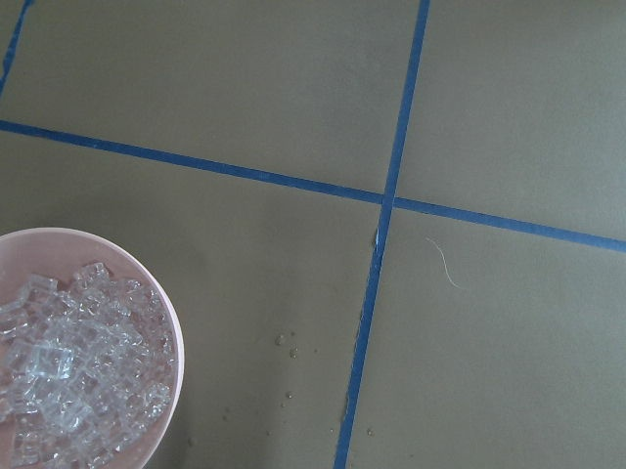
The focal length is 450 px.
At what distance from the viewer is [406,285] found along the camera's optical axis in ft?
1.374

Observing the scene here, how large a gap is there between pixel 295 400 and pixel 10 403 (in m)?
0.231

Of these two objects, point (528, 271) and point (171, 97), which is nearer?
point (528, 271)

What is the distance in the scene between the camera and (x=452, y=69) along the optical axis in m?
0.452

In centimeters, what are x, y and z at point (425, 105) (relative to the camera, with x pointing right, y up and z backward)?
(11.0, 12.7, -44.6)

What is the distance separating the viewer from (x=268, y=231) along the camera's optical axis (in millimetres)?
427

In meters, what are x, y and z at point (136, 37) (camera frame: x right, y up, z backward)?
(-0.181, 0.199, -0.459)

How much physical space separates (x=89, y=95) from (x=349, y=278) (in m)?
0.314

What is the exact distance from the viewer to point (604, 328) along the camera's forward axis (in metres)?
0.413

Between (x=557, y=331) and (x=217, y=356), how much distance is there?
0.310 metres

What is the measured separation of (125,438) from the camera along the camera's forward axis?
0.358 meters

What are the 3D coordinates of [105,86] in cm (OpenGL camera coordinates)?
(-20.8, 14.6, -45.0)

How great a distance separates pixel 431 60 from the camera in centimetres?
45.4

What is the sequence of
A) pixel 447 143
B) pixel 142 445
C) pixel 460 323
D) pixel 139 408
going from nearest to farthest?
1. pixel 142 445
2. pixel 139 408
3. pixel 460 323
4. pixel 447 143

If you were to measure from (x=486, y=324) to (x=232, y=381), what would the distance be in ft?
0.775

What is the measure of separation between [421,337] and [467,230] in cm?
11.0

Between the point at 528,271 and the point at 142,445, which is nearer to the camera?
the point at 142,445

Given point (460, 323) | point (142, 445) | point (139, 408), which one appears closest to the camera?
point (142, 445)

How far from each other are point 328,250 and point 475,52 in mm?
251

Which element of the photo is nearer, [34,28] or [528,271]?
[528,271]

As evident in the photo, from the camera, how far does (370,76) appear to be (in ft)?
1.481

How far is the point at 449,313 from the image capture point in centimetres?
41.5

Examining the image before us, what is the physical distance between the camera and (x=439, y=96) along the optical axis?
448mm
